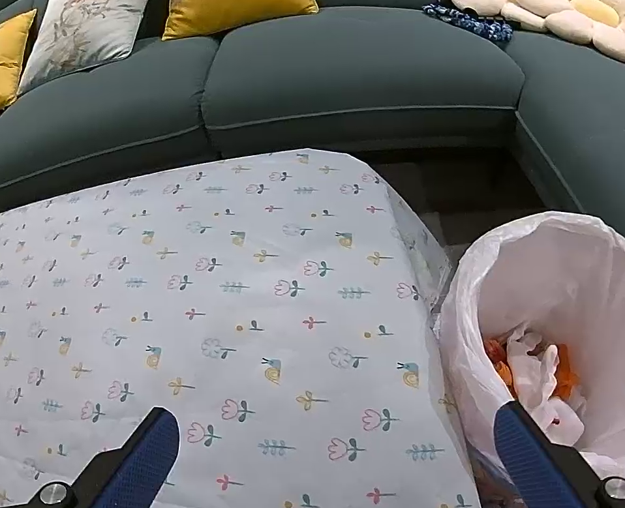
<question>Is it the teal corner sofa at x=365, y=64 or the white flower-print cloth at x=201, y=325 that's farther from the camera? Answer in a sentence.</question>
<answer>Depth comparison of the teal corner sofa at x=365, y=64 and the white flower-print cloth at x=201, y=325: the farther is the teal corner sofa.</answer>
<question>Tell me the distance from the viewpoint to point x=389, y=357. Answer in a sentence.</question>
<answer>The scene depth at point x=389, y=357 is 27.8 centimeters.</answer>
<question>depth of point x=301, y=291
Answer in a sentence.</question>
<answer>Looking through the camera, point x=301, y=291 is about 32.3 centimeters away.</answer>
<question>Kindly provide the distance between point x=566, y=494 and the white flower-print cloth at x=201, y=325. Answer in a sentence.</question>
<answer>As the crow flies, point x=566, y=494 to the white flower-print cloth at x=201, y=325 is 28.7 centimeters.</answer>
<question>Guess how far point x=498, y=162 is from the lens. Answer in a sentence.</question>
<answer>The range from the camera to point x=498, y=162 is 105.8 centimeters.</answer>
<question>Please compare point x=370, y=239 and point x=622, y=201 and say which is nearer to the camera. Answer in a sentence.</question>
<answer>Of point x=370, y=239 and point x=622, y=201, nearest the camera position is point x=370, y=239.</answer>
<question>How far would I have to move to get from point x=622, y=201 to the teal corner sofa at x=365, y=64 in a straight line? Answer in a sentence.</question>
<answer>The teal corner sofa at x=365, y=64 lies at a distance from point x=622, y=201 of about 54.9 centimeters.</answer>
